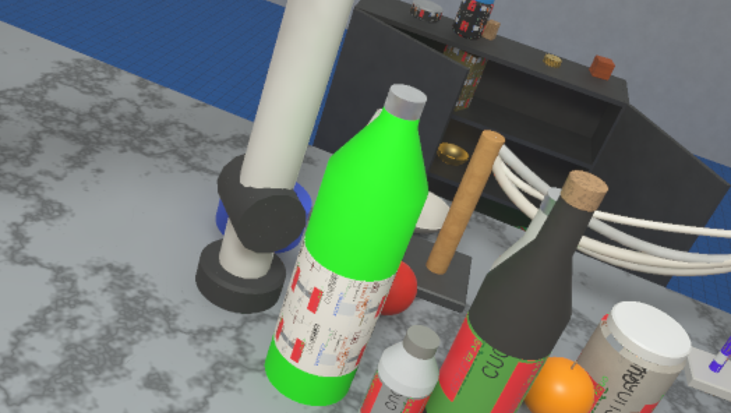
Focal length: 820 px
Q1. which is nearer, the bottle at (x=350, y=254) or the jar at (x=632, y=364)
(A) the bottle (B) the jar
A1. (A) the bottle

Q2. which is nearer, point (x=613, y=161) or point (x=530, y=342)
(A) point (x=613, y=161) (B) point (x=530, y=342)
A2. (B) point (x=530, y=342)

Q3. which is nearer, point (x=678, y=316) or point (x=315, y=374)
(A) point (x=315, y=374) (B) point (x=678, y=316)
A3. (A) point (x=315, y=374)

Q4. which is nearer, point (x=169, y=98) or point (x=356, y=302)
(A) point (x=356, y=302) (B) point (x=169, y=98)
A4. (A) point (x=356, y=302)

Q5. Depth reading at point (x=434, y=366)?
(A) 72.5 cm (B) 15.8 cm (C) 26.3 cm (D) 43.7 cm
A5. (A) 72.5 cm

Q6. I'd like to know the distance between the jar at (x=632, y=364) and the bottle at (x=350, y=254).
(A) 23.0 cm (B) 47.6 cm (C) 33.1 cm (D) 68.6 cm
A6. (C) 33.1 cm

